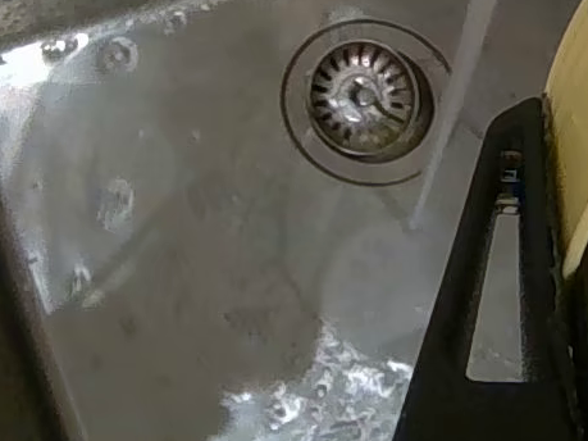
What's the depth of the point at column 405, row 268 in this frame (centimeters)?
52.8 centimeters
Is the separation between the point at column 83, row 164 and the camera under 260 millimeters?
no
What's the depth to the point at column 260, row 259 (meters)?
0.533 meters
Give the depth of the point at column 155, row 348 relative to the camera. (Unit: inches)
20.5 inches
